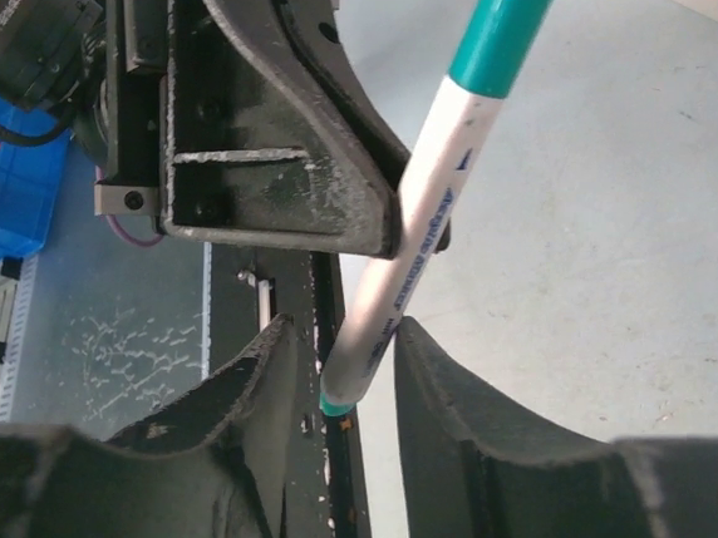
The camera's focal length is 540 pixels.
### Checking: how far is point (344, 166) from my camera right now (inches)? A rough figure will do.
About 5 in.

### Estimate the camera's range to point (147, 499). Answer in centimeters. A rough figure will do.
Its depth is about 4 cm.

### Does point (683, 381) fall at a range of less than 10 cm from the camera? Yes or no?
No.

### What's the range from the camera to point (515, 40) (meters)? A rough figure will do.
0.10 m.

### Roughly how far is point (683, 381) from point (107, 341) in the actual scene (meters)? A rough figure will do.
roughly 0.53 m

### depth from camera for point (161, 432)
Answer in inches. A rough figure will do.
Roughly 3 in.

